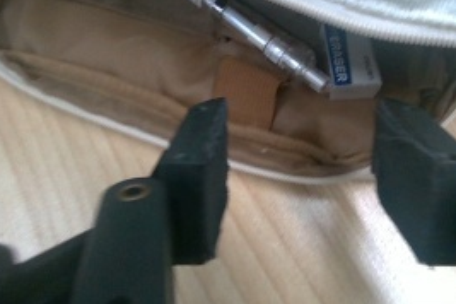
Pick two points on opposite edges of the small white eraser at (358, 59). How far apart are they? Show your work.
Physical size ≈ 1.8 cm
Edges: (329, 63), (374, 57)
Apparent size = √((374 - 329)² + (63 - 57)²) = 45 px
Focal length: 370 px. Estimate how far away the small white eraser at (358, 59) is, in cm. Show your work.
Distance from the camera = focal length · physical size / apparent size = 370 · 1.8 / 45 = 14.8 cm
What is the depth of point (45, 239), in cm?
13.6
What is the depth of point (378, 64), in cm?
14.3
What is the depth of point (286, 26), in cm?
15.6
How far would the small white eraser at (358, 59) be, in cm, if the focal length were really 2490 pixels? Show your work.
Distance from the camera = focal length · physical size / apparent size = 2490 · 1.8 / 45 = 99.6 cm
